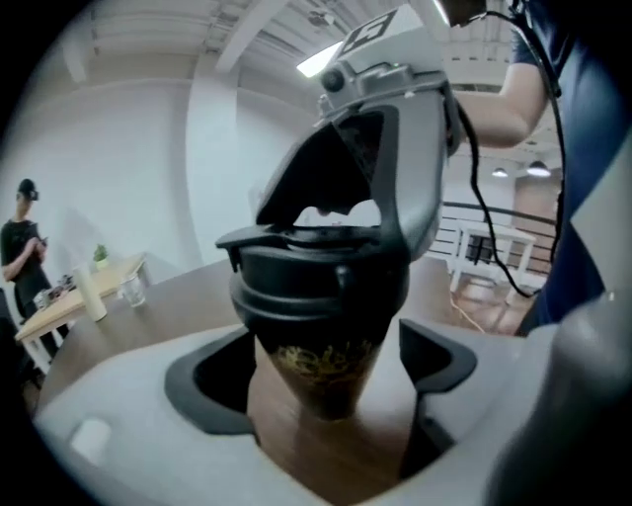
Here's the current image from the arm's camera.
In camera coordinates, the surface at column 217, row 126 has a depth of 1.04m.
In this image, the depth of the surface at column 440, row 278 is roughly 0.35m.
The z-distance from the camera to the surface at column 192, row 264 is 1.31m.
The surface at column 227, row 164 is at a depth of 1.25m.
